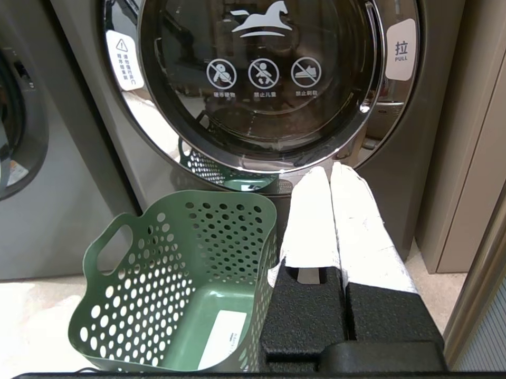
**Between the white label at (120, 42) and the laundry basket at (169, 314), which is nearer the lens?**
white label

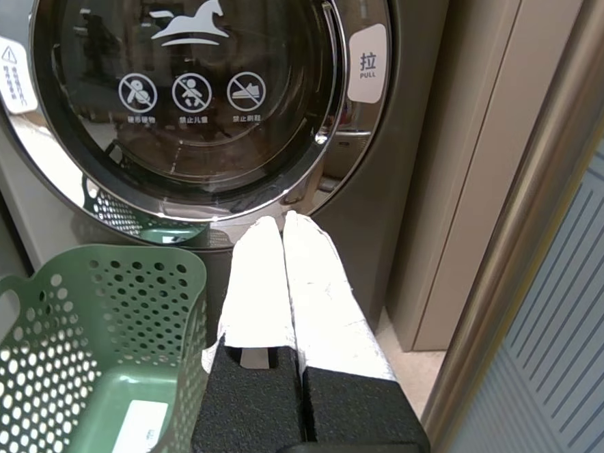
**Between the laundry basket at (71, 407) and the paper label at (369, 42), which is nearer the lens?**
paper label

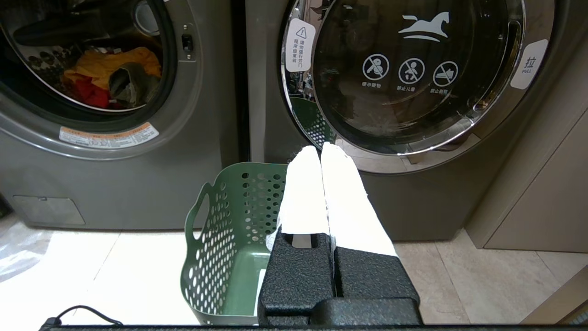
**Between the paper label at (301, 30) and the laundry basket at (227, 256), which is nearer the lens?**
paper label

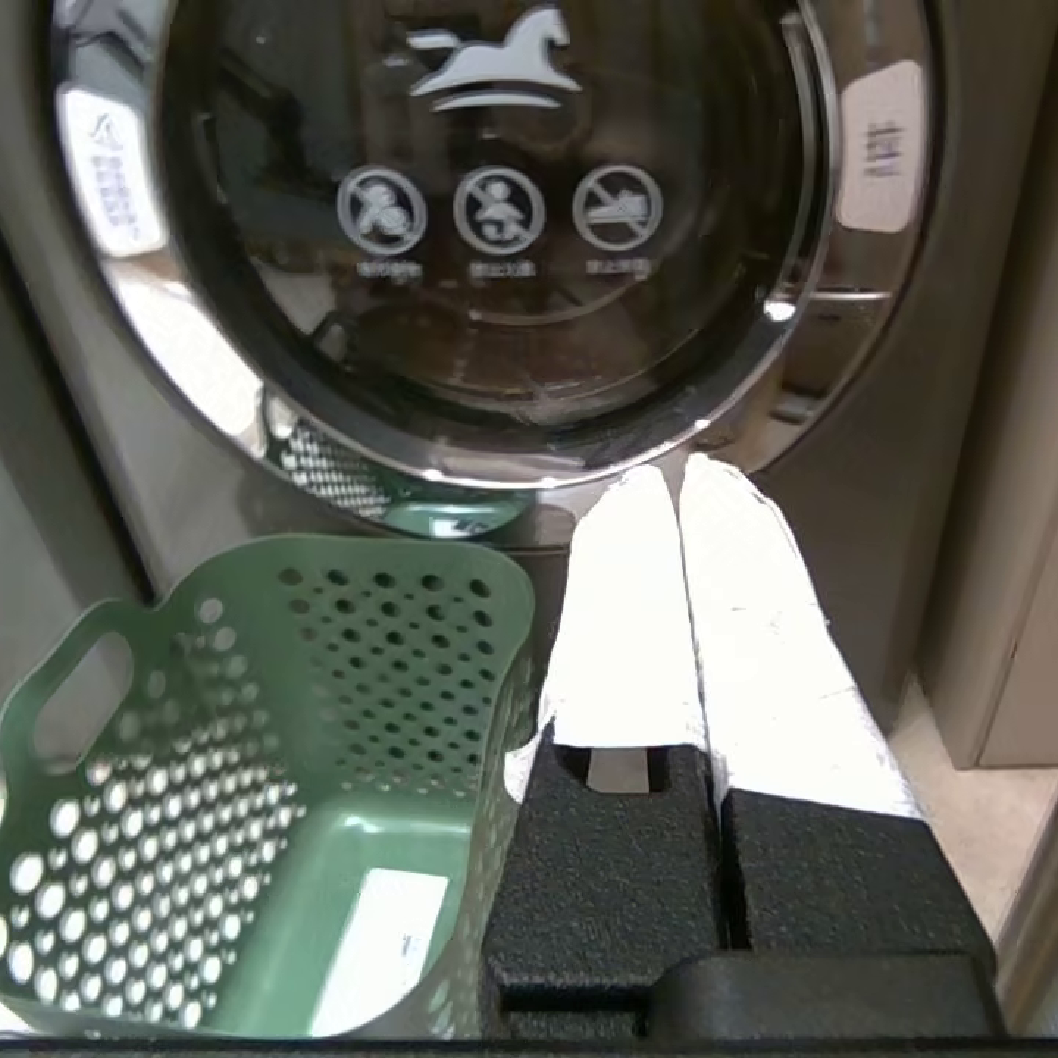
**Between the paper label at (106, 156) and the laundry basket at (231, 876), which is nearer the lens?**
paper label

